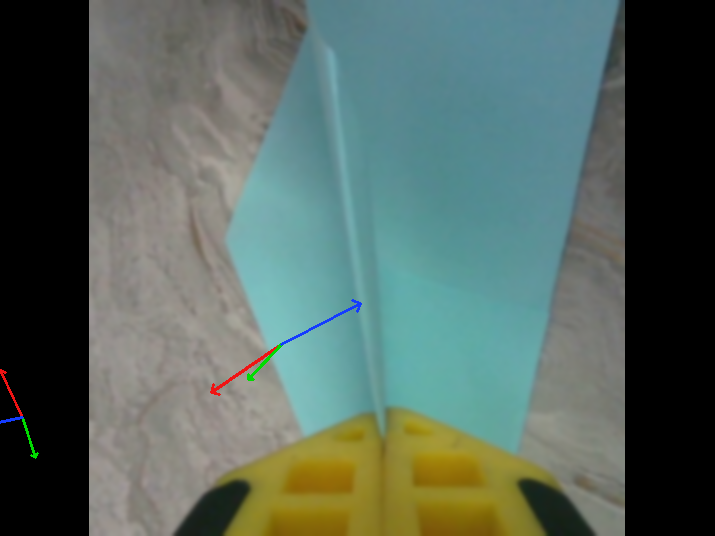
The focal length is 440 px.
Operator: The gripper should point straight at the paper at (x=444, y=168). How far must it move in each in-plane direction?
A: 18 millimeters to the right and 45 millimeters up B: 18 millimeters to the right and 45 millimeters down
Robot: A
